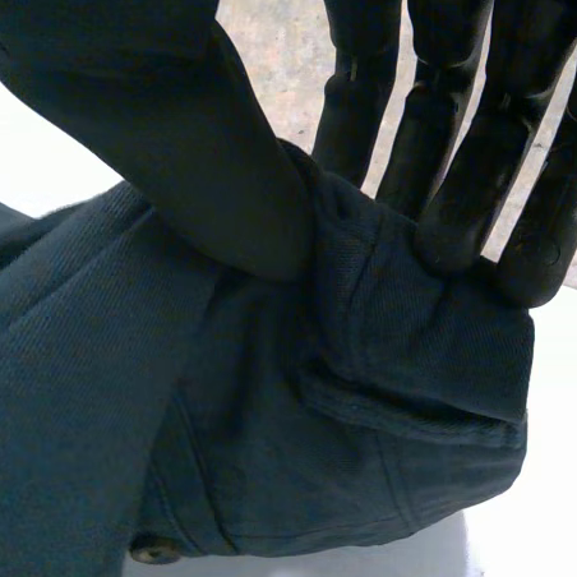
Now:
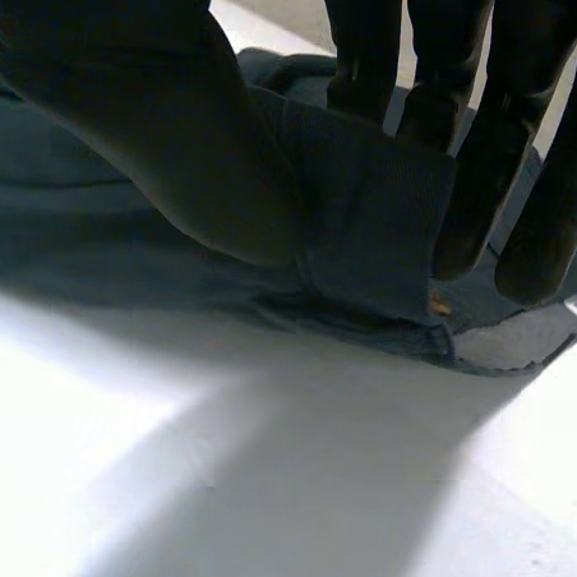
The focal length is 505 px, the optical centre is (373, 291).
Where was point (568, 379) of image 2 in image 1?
[556, 499]
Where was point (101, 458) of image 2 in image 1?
out of view
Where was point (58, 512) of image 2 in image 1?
out of view
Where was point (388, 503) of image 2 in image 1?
out of view
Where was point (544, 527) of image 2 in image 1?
out of view
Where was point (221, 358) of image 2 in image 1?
[238, 572]
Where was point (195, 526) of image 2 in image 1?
out of view
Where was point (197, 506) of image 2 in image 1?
out of view
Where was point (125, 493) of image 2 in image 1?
out of view
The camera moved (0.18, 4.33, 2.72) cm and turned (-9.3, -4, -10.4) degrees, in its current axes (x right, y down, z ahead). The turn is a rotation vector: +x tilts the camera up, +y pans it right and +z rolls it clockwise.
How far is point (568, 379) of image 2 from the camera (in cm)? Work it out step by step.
In image 1: (556, 499)
Lens distortion: small
With the camera's turn undone = (556, 499) rotated by (9.3, 4, 10.4) degrees = (553, 444)
Parallax in y = 444 - 379 = 65 px
Pixels from centre = 444 - 291 = 153 px
Depth = (focal length * move down - pixels from centre * move ahead) / parallax = (505 * 4.33 - 153 * 2.72) / 65 = (2186.65 - 416.16) / 65 = 1770.49 / 65 = 27.2 cm
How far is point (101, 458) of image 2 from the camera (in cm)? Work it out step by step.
In image 1: out of view, so can't triangulate
Depth: about 14.6 cm
